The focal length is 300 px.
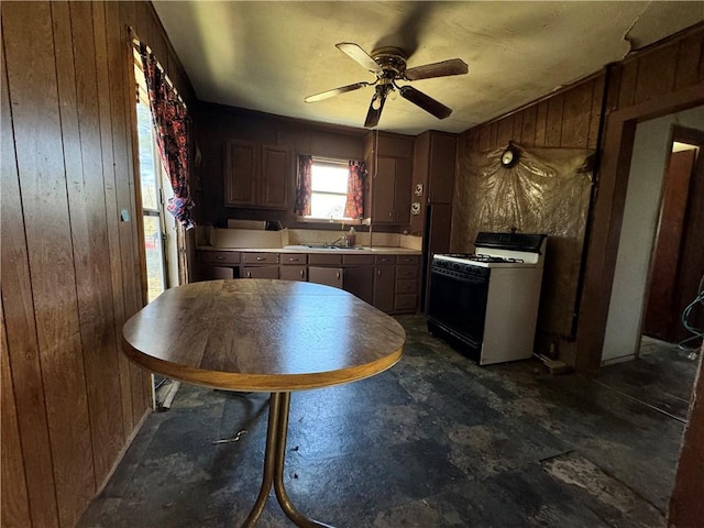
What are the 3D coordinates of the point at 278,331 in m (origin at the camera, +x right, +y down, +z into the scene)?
(-0.25, 0.23, 1.02)

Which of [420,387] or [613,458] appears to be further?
[420,387]

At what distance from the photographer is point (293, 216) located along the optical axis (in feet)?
13.3

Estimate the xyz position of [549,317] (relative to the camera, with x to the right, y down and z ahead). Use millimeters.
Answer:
(1883, 509, 2824)

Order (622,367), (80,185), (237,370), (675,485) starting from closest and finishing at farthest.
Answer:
(237,370)
(675,485)
(80,185)
(622,367)

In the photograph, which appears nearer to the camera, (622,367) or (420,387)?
(420,387)

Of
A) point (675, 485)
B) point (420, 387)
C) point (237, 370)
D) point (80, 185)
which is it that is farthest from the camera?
point (420, 387)

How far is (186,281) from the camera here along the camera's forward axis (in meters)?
2.65

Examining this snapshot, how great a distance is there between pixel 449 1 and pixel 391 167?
2.50 meters

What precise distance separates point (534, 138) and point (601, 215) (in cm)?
106

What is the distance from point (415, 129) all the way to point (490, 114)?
94cm

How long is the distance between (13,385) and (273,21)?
7.41 ft

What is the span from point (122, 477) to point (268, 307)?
1039 mm

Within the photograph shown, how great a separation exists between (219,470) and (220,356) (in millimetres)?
1030

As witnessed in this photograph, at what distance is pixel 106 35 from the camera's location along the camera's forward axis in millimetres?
1314

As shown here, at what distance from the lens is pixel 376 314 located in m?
1.27

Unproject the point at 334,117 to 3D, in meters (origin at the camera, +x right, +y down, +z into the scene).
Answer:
(-0.21, -1.79, 3.62)

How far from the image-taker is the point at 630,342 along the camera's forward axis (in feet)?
9.30

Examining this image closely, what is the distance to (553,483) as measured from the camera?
4.69 feet

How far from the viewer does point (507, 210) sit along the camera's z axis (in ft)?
10.6

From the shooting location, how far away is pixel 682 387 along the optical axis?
2381 mm

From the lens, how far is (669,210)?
11.0 feet

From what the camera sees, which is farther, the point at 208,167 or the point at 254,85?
the point at 208,167
